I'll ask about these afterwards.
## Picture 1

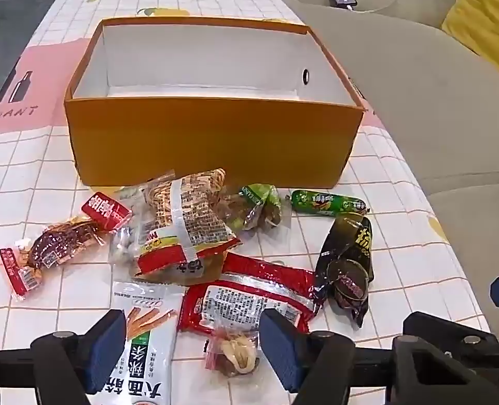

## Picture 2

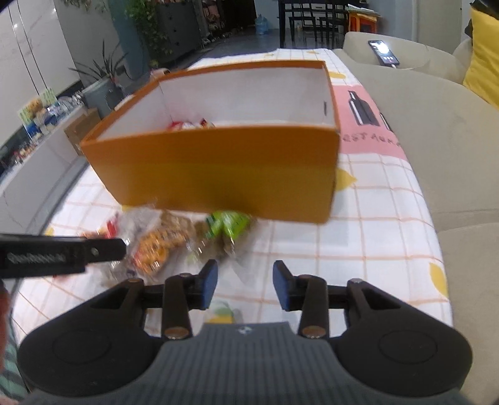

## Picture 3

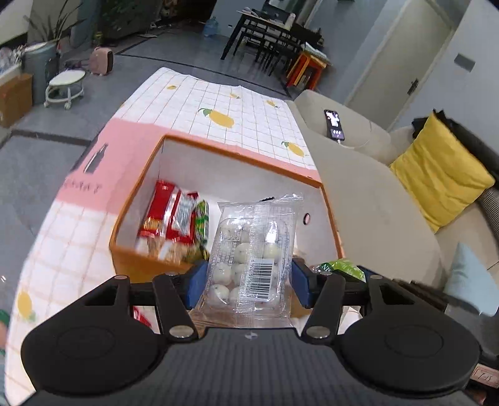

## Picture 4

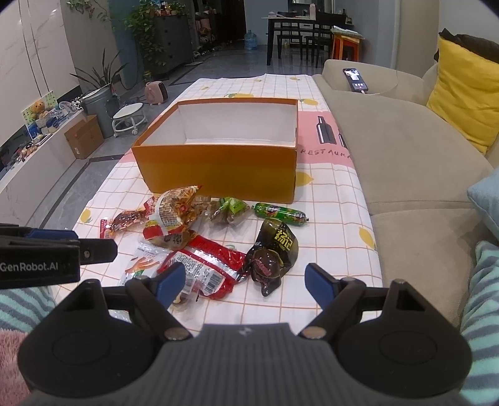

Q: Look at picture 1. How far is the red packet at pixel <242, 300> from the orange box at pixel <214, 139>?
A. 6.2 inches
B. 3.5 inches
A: A. 6.2 inches
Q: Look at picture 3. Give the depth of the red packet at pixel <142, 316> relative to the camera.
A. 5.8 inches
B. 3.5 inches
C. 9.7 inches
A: C. 9.7 inches
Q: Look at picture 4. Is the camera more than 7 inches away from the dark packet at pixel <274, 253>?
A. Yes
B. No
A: A. Yes
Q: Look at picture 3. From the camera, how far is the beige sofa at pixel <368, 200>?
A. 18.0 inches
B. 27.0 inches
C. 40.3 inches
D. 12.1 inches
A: B. 27.0 inches
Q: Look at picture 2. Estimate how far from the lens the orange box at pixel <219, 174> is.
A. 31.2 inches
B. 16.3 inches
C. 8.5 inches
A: C. 8.5 inches
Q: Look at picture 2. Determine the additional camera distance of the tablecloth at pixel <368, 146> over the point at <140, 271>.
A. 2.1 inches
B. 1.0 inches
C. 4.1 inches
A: C. 4.1 inches
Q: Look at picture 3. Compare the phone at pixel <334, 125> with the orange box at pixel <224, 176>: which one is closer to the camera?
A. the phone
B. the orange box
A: B. the orange box
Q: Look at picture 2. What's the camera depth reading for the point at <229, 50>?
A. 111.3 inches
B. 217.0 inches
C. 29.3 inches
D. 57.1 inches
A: A. 111.3 inches
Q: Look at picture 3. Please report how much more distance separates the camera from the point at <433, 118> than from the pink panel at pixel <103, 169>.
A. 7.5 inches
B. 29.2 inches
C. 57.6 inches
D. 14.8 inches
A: D. 14.8 inches
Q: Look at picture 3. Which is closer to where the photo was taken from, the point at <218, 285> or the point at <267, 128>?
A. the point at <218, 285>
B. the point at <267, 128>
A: A. the point at <218, 285>
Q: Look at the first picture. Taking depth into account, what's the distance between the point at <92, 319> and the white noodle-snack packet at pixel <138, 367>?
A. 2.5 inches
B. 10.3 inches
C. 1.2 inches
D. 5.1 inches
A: A. 2.5 inches
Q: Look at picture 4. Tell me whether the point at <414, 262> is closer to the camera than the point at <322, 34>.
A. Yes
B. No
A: A. Yes
